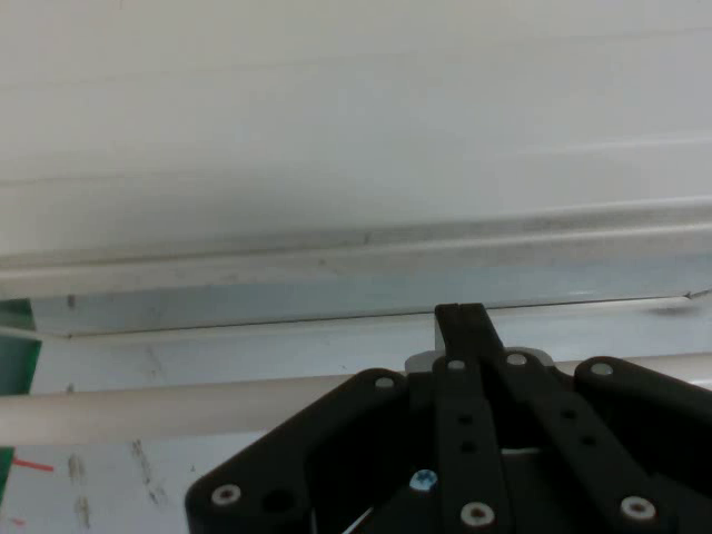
The range from the camera to the spot at (7, 196) is 214 millimeters.
The straight-line distance between the spot at (407, 231) and the spot at (532, 134) is 48 millimeters.
A string stretched from the spot at (554, 17) to the spot at (7, 196) would measure 180 millimeters.
The spot at (532, 134) is at a depth of 206 millimeters.
